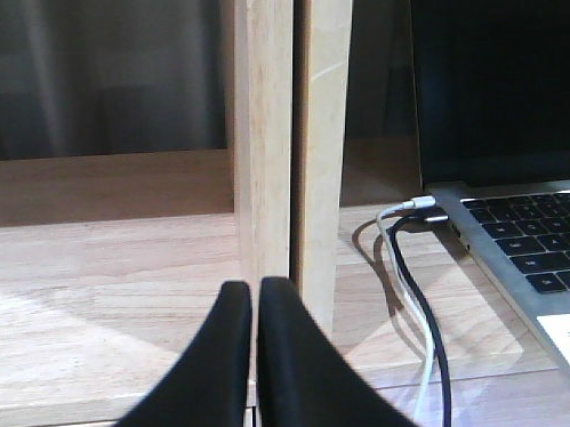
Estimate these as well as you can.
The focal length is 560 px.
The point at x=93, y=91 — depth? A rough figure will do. 59 centimeters
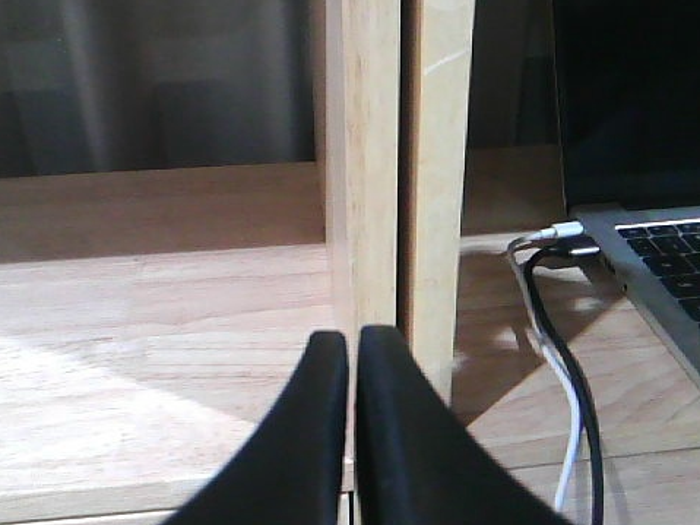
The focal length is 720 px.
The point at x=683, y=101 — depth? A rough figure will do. 45 centimeters
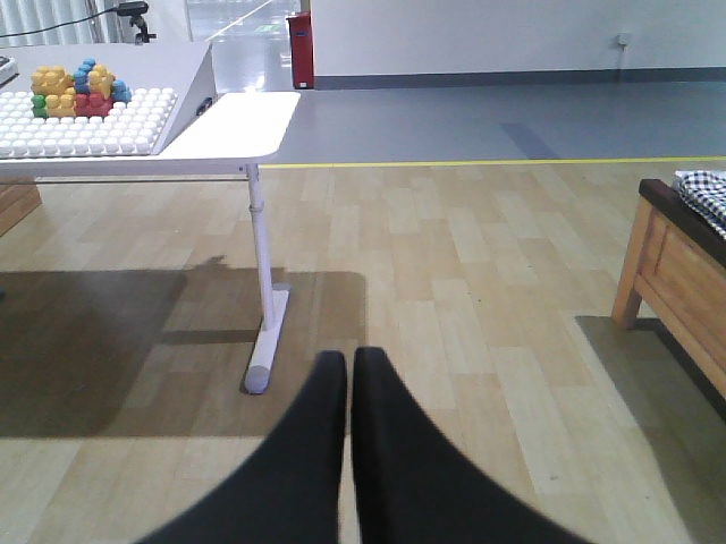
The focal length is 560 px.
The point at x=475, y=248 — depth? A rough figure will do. 208 centimeters
